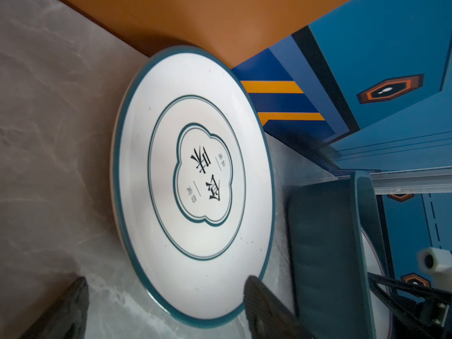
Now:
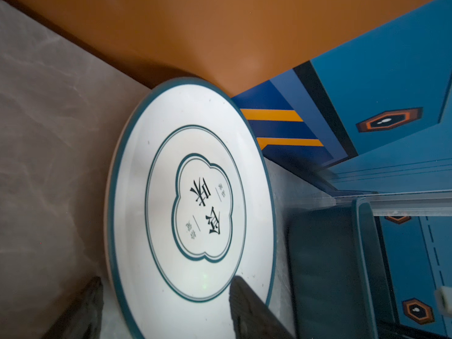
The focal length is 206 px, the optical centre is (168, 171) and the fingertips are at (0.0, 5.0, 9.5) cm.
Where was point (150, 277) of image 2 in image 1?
[154, 233]
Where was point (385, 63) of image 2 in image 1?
[384, 26]
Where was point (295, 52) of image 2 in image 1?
[293, 17]
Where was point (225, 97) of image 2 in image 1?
[224, 67]
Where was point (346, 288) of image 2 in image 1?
[341, 255]
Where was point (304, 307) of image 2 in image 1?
[302, 275]
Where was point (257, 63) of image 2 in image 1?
[255, 30]
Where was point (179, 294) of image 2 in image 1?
[182, 251]
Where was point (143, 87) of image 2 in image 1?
[142, 55]
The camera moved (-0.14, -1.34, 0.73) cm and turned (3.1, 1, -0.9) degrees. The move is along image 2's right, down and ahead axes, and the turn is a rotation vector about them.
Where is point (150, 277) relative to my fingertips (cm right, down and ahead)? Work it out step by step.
Match in image 1: (154, 233)
Lens distortion: small, but non-square pixels can throw off triangulation
Estimated depth ≈ 11.0 cm
Right of the camera ≈ -0.9 cm
Down from the camera ≈ 5.3 cm
From the fingertips = (right, down, depth) - fingertips = (-0.9, 5.3, 11.0) - (0.0, 5.0, 9.5) = (-0.9, 0.3, 1.5) cm
If I closed now, would that point be between the fingertips? maybe
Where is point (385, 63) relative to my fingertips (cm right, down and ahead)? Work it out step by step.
Match in image 1: (384, 26)
Lens distortion: small, but non-square pixels can throw off triangulation
Estimated depth ≈ 13.6 cm
Right of the camera ≈ 14.4 cm
Down from the camera ≈ -6.7 cm
From the fingertips = (right, down, depth) - fingertips = (14.4, -6.7, 13.6) - (0.0, 5.0, 9.5) = (14.4, -11.7, 4.1) cm
If I closed now, would that point be between the fingertips? no
